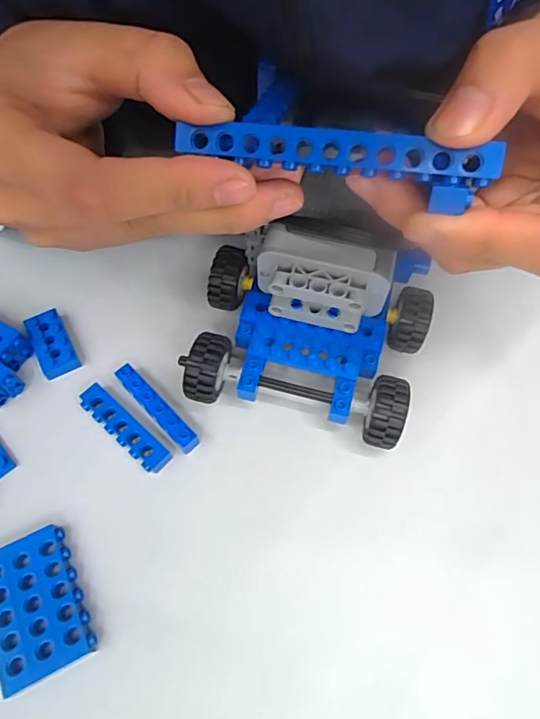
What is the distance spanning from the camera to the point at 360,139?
0.140 metres

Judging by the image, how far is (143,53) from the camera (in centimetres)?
14.6

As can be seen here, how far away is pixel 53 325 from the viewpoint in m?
0.229

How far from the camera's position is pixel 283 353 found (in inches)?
8.28

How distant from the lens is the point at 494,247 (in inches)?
5.38

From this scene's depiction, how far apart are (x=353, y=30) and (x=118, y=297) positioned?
15.3 cm

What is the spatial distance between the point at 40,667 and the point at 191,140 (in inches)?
7.10

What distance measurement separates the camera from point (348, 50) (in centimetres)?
17.3

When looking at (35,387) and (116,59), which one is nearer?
(116,59)

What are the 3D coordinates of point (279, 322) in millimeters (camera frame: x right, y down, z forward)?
(4, -16, 213)

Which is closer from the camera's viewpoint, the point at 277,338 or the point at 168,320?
the point at 277,338

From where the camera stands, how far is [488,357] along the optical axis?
9.38 inches

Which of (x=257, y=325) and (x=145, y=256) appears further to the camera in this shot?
(x=145, y=256)

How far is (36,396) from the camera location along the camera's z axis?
8.74 inches

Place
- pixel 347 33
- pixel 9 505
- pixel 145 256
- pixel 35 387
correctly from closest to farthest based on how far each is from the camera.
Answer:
pixel 347 33, pixel 9 505, pixel 35 387, pixel 145 256

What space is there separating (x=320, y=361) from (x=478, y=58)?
4.62 inches

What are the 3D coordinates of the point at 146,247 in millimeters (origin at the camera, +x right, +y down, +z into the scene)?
(-65, -59, 257)

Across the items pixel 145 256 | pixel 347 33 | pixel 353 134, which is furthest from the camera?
pixel 145 256

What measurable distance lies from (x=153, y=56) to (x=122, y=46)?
0.011 meters

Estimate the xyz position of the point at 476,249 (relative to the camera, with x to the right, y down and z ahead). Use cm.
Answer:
(5.8, -3.1, 13.9)

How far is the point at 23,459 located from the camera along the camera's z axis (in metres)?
0.207

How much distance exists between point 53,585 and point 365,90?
8.37 inches

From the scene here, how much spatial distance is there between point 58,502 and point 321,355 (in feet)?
0.404
